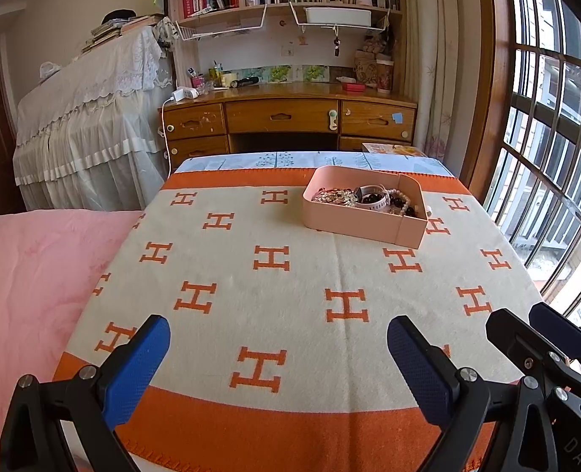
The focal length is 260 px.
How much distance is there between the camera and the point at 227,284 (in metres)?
0.302

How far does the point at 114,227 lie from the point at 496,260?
0.886m

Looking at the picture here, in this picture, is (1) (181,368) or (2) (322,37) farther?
(2) (322,37)

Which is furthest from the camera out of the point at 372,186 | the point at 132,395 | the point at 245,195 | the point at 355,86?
the point at 355,86

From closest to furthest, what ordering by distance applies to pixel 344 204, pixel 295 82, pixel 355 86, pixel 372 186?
pixel 344 204 → pixel 372 186 → pixel 355 86 → pixel 295 82

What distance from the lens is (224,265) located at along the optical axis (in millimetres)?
327

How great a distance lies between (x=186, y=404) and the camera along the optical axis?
0.616 ft

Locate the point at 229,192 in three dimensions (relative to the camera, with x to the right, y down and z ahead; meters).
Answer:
(-0.112, -0.081, 0.470)

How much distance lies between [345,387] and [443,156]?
1.128 meters

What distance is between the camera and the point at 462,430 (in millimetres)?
41

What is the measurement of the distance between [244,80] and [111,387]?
154.6cm

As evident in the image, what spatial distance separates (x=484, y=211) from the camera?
0.410 m

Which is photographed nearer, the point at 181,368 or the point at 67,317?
the point at 181,368

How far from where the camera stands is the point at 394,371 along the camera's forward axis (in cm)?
21.0

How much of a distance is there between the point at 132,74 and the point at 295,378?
57.02 inches

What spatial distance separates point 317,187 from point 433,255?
0.737 feet

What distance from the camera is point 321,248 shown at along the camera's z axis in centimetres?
34.6

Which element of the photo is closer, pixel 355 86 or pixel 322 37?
pixel 355 86

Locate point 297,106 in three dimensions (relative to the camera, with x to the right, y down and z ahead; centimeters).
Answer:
(3.4, -54.4, 99.9)

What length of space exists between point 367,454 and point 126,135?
1.388m

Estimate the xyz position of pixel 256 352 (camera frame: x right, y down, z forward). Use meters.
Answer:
(-0.032, 0.113, 0.234)

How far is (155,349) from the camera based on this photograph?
0.293 feet

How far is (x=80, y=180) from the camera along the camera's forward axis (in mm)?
1131
